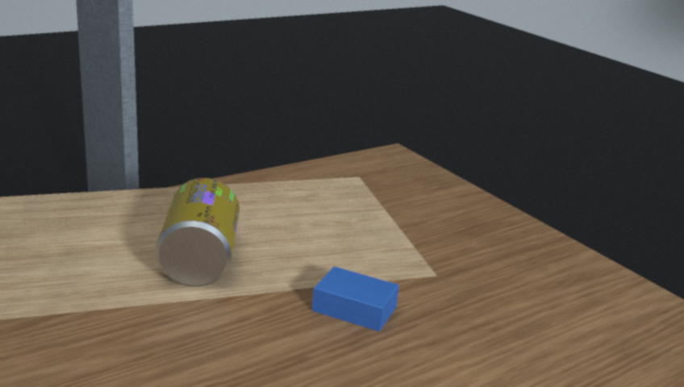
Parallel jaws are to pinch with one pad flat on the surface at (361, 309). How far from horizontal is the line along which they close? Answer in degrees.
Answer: 0
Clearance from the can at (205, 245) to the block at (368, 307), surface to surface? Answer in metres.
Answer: 0.089
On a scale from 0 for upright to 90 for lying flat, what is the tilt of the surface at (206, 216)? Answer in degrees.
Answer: 72
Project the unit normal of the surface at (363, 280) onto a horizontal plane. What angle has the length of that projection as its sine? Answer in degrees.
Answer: 0
